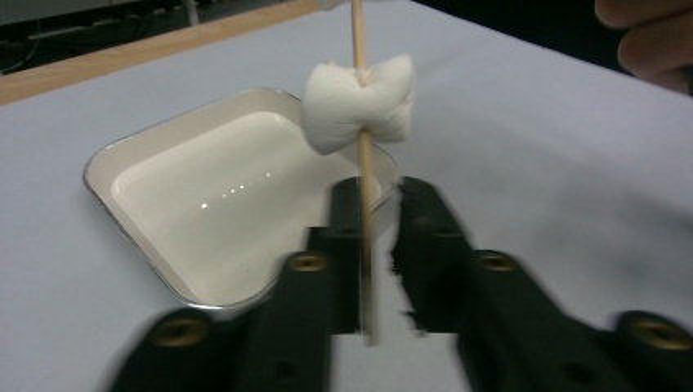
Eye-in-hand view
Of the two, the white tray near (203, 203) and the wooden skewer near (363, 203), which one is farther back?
the white tray
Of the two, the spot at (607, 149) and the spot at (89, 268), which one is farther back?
the spot at (607, 149)
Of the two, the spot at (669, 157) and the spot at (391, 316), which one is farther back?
the spot at (669, 157)
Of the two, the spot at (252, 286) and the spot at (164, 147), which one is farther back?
the spot at (164, 147)
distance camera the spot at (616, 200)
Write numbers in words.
twenty-five centimetres
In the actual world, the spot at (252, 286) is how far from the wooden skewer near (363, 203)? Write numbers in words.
eleven centimetres
